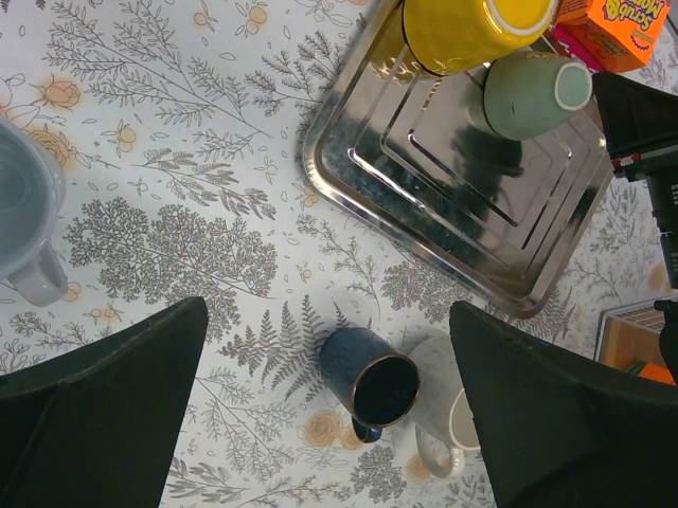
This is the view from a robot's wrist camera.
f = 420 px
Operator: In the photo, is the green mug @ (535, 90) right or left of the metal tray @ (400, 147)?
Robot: right
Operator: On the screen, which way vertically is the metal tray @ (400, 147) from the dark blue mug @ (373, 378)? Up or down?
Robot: up
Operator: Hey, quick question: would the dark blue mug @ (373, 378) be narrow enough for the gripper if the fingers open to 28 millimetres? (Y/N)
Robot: N
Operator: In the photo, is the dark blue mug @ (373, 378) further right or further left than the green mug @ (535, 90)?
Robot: left
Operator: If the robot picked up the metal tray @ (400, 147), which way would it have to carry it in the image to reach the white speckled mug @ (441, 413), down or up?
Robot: down
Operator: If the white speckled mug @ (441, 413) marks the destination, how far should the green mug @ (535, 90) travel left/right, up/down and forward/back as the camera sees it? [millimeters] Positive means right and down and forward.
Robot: -89, +285, -13
